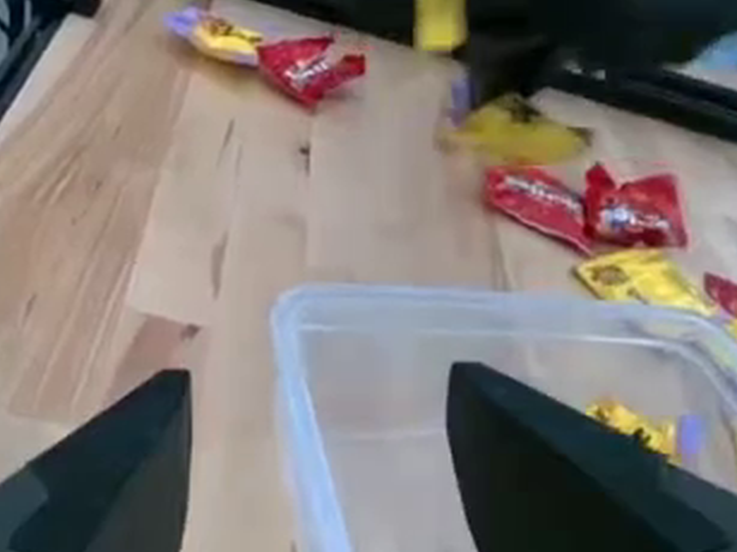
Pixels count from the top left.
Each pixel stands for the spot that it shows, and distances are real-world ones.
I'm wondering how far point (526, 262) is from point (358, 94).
~18.5 cm
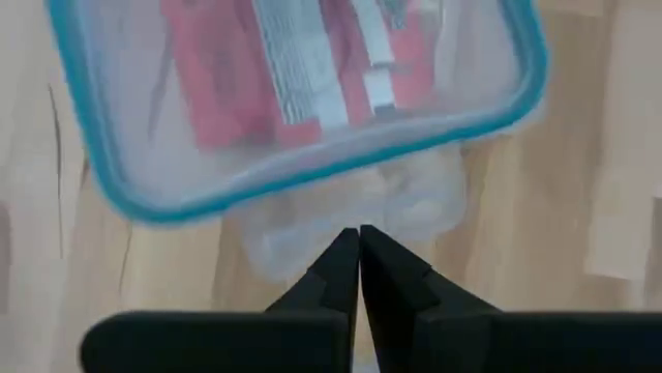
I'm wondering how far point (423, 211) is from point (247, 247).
~10.6 cm
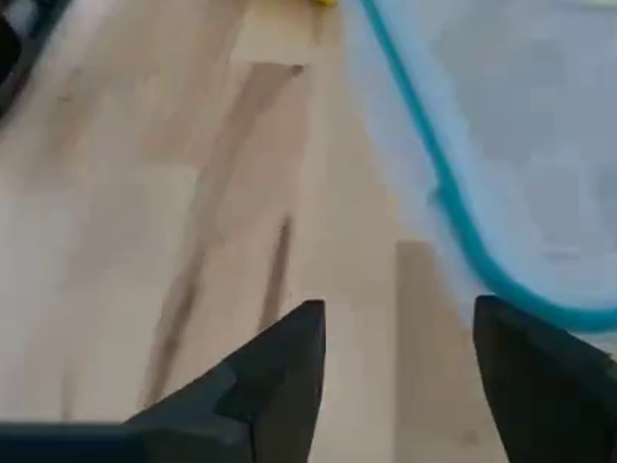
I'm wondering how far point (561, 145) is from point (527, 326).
~17.6 cm
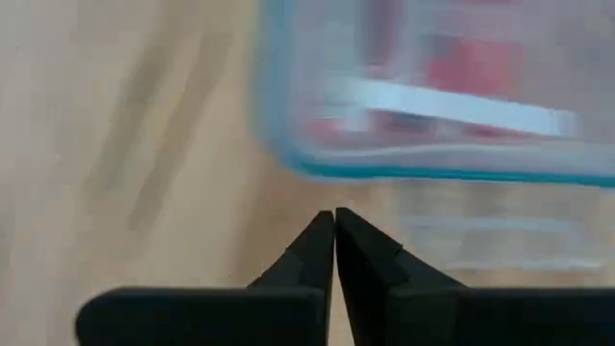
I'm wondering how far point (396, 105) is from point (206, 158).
~12.3 cm
